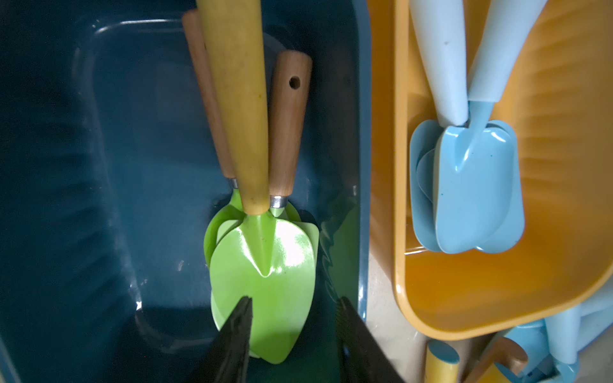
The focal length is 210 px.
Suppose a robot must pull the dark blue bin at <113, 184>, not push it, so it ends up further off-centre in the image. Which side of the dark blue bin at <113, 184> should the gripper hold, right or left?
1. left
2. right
1.
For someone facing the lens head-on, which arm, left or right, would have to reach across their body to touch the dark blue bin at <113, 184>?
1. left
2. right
1.
